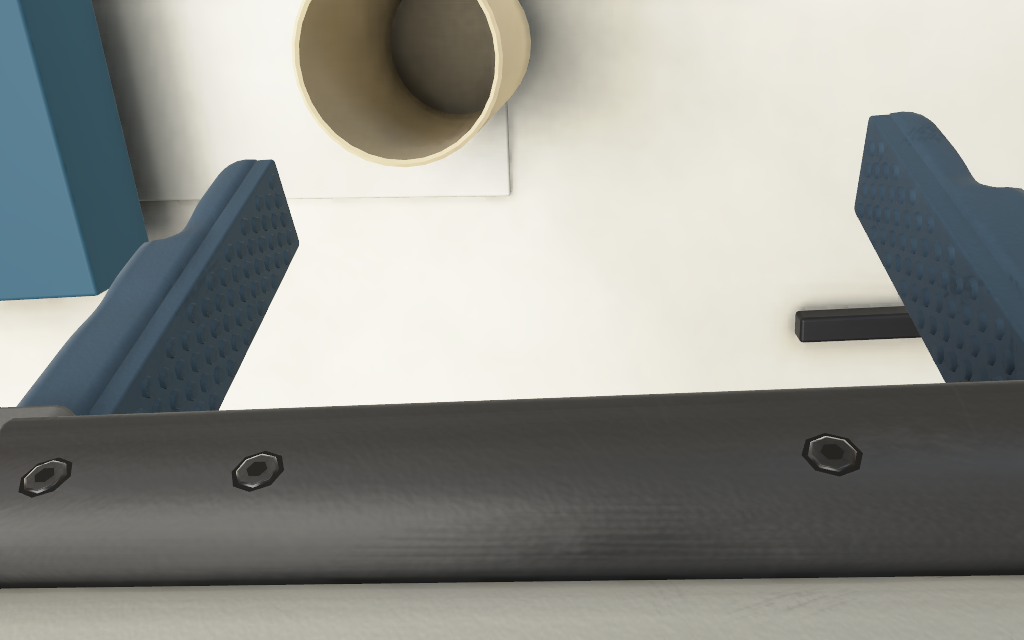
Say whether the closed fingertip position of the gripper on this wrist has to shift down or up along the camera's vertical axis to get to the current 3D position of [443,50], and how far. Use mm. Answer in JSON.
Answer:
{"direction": "up", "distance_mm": 106}

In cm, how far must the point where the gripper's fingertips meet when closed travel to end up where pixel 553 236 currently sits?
28.1

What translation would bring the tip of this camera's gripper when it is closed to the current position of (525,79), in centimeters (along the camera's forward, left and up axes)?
(25.4, 0.3, 9.4)

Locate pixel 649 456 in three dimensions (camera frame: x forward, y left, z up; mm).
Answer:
(72, -12, -12)

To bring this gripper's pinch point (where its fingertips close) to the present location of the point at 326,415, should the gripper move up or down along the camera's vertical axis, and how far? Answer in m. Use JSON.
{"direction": "down", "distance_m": 0.036}

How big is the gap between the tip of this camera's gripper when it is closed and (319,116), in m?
0.154

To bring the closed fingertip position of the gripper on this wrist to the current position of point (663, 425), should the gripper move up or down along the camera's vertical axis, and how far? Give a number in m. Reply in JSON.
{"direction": "down", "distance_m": 0.036}

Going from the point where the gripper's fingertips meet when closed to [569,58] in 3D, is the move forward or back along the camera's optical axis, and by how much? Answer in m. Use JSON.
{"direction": "forward", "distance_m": 0.248}

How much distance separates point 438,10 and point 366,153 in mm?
145

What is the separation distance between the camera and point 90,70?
1.275 ft

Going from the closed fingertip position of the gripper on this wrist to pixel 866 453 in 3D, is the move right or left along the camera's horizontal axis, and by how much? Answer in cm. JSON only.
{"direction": "right", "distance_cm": 2.0}

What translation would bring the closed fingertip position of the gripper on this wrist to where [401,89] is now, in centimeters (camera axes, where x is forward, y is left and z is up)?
(24.4, 6.4, 8.6)

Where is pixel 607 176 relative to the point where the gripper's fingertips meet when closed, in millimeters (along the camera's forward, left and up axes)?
(267, -39, 48)

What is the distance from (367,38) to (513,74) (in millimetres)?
80

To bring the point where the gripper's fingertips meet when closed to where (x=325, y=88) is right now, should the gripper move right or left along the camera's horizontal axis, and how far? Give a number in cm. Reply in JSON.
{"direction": "left", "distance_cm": 7.8}

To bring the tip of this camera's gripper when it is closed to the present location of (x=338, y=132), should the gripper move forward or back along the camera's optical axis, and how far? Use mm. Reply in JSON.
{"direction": "forward", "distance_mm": 131}

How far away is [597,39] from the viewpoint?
1.331 feet

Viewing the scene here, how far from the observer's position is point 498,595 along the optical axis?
0.062 meters

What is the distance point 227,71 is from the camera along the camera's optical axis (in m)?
0.424

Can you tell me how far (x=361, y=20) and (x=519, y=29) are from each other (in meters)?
0.067
